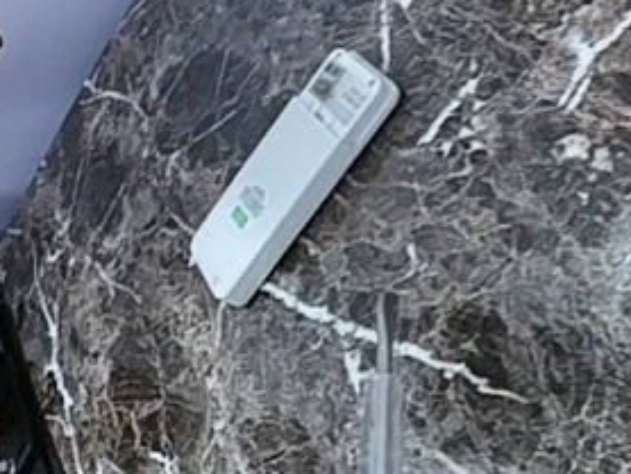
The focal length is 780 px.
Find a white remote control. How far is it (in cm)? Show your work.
Location: (334, 116)
Opposite edges: (209, 282), (371, 66)
Size in pixels = sqrt((371 - 209)**2 + (282 - 66)**2) = 270 px
Real size ~ 13.6 cm
Depth = focal length * real size / size in pixels = 780 * 13.6 / 270 = 39.3 cm
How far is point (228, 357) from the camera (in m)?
0.39
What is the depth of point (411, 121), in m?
0.36
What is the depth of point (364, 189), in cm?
36.5
